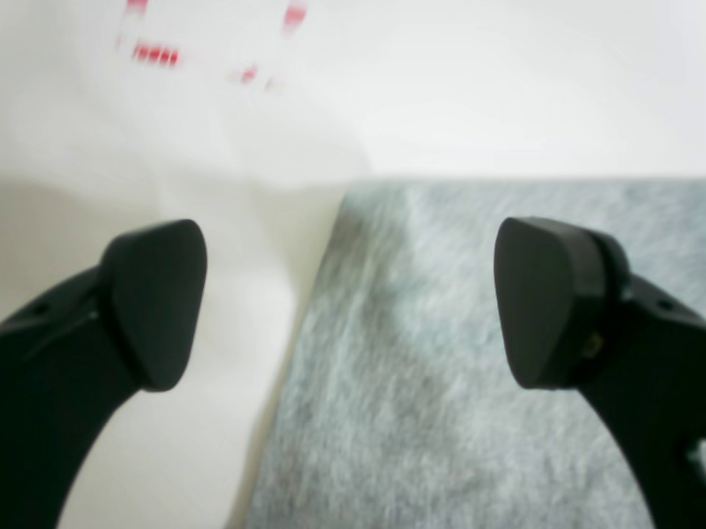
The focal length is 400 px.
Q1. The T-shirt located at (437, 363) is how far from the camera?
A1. The estimated depth of the T-shirt located at (437, 363) from the camera is 0.165 meters.

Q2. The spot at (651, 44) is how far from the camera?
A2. The estimated depth of the spot at (651, 44) from the camera is 0.188 meters.

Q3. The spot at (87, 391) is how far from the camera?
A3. The estimated depth of the spot at (87, 391) from the camera is 0.067 meters.

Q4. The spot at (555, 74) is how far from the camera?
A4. The estimated depth of the spot at (555, 74) from the camera is 0.188 meters.

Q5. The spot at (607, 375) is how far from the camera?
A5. The estimated depth of the spot at (607, 375) from the camera is 0.070 meters.

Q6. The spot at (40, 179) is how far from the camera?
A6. The estimated depth of the spot at (40, 179) from the camera is 0.192 meters.

